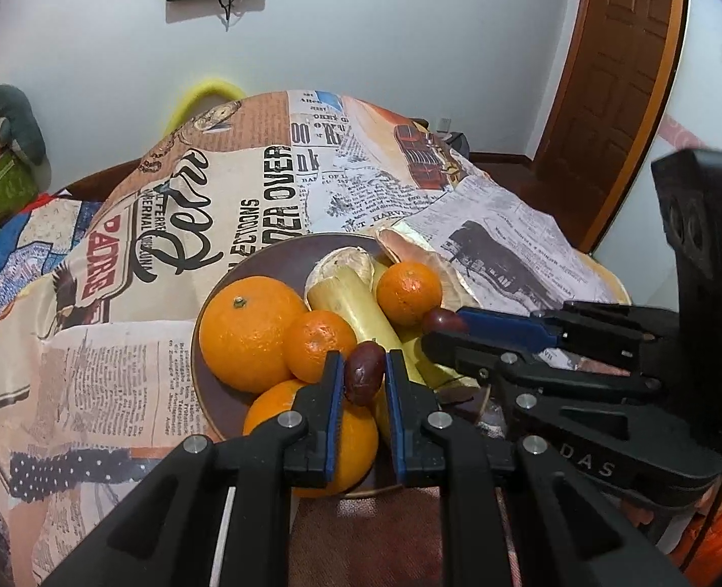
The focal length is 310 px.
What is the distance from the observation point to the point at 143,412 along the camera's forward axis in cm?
14.6

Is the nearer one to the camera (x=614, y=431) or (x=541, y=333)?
(x=614, y=431)

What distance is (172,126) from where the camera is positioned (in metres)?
1.01

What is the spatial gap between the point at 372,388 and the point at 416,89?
5.487 ft

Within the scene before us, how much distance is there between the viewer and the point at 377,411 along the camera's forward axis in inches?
5.49

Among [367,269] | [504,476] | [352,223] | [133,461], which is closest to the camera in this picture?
[504,476]

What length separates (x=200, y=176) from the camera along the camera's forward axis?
0.36m

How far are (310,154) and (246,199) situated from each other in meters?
0.14

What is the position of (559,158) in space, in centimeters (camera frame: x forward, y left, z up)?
(167.8, -137.1, 91.8)

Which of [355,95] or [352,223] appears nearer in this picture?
[352,223]

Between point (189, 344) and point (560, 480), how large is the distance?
20.7 cm

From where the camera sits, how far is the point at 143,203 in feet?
0.94

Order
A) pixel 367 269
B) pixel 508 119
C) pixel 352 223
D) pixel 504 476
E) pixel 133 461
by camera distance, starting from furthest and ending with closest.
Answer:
pixel 508 119 → pixel 352 223 → pixel 367 269 → pixel 133 461 → pixel 504 476

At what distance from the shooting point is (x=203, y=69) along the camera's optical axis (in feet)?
2.98

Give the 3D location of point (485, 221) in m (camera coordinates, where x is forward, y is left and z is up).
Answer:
(0.318, -0.137, 0.078)

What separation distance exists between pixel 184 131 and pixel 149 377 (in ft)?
1.63

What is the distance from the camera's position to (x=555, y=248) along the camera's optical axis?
0.32 meters

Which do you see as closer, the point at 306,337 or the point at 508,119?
the point at 306,337

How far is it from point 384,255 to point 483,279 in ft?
0.34

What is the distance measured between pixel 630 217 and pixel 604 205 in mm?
130

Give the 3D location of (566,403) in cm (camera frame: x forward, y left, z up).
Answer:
(8.0, -6.6, -3.6)

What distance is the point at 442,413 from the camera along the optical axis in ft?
0.26

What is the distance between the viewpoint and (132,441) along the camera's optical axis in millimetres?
131
